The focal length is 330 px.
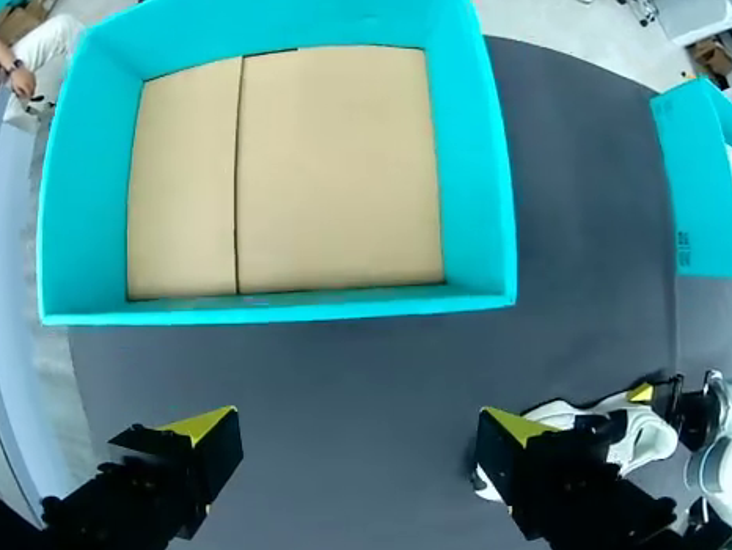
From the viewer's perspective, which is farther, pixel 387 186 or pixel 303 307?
pixel 387 186

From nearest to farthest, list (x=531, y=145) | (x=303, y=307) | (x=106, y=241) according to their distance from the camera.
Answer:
(x=303, y=307) < (x=106, y=241) < (x=531, y=145)

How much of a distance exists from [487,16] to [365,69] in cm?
19.9

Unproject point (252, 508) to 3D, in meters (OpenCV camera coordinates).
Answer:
(-0.146, 0.296, 0.328)

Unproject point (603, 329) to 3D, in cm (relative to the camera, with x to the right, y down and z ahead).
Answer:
(30.9, 6.7, 34.6)

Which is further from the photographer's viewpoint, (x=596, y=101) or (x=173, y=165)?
(x=596, y=101)

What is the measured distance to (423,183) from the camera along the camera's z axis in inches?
12.92

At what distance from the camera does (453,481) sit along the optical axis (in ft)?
1.113

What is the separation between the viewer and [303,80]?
0.317 meters

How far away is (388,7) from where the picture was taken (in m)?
0.250

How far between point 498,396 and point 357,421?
16.2 centimetres

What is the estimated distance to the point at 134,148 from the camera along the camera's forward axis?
30.7cm

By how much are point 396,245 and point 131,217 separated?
0.995 ft

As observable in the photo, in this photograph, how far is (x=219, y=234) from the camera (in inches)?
12.37

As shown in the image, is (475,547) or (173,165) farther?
(475,547)

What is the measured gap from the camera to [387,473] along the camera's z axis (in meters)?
0.335

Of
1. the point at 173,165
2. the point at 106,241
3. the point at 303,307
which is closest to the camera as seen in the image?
the point at 303,307

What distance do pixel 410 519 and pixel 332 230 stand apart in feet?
1.205

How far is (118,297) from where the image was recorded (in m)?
0.291

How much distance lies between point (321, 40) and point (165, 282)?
0.317 meters

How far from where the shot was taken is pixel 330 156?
12.65 inches

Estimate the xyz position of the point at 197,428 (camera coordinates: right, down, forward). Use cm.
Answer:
(-4.8, 4.3, 7.9)

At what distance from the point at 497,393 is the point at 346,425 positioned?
17.3cm
